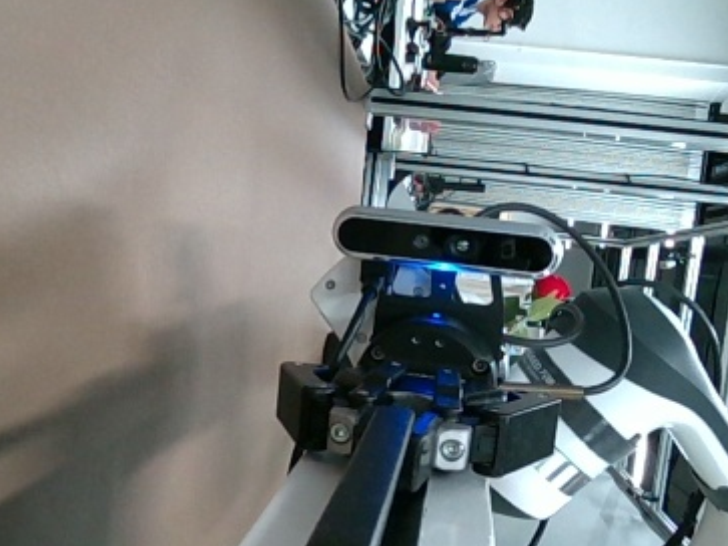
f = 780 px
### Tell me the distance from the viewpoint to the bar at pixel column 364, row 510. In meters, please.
0.166 m

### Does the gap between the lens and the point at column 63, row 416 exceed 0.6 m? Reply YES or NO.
NO

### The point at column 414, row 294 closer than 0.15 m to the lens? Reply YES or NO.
NO

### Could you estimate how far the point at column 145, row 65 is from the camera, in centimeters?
43.1 cm

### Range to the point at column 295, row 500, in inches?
9.4 in

